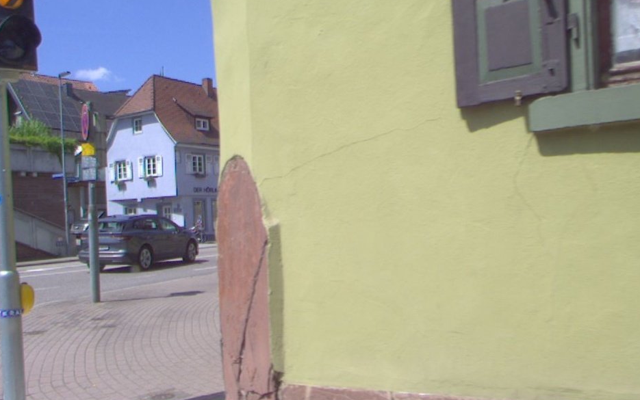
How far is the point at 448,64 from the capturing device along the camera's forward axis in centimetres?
301

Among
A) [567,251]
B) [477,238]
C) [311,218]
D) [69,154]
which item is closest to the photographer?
[567,251]

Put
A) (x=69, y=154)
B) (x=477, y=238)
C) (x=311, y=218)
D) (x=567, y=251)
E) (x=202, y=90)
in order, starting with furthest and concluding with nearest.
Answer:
1. (x=202, y=90)
2. (x=69, y=154)
3. (x=311, y=218)
4. (x=477, y=238)
5. (x=567, y=251)

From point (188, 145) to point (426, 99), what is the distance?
38.8 metres

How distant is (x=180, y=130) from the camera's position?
41.4 m

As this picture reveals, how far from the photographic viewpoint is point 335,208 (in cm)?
336

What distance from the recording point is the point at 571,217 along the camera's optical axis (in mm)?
2711

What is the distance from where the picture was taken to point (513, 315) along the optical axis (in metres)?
2.83

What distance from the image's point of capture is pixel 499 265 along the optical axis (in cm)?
287

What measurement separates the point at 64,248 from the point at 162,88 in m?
15.0

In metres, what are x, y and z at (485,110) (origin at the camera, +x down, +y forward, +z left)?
(-0.37, 2.91, -0.72)

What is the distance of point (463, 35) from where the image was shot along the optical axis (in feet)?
9.49

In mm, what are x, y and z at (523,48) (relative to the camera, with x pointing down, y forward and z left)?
(-593, 2749, -837)

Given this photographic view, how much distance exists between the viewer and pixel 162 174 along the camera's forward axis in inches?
1620

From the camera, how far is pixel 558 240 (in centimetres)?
274

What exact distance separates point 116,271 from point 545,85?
1853cm

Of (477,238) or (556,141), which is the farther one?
(477,238)

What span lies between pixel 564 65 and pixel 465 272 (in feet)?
3.06

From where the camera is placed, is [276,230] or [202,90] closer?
[276,230]

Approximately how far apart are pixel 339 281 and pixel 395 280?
302mm

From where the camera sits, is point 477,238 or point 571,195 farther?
point 477,238

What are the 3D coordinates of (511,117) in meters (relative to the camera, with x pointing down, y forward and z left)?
(-0.33, 2.84, -0.81)

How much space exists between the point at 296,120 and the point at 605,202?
1558 mm
